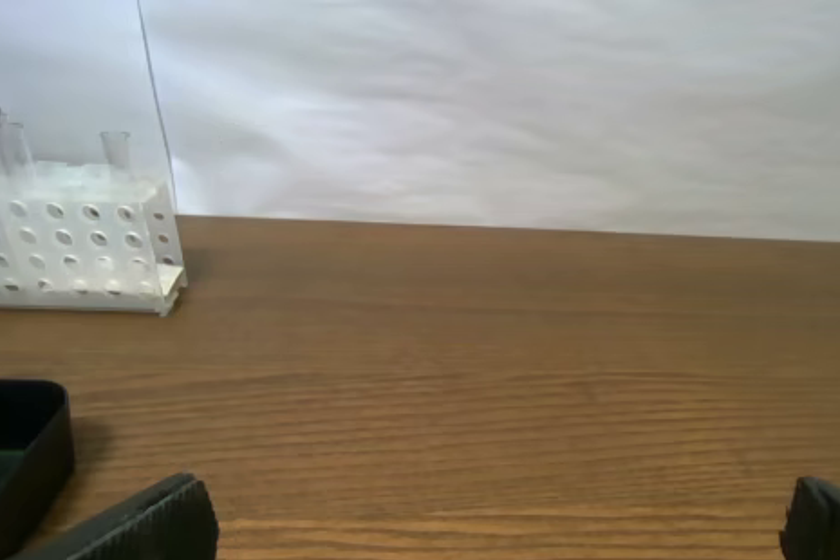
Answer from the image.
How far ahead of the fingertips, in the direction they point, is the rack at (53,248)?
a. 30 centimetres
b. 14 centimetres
a
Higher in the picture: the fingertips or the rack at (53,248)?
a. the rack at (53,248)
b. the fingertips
a
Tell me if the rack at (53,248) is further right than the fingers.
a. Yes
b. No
b
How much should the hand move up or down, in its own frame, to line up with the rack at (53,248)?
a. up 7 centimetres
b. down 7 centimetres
b
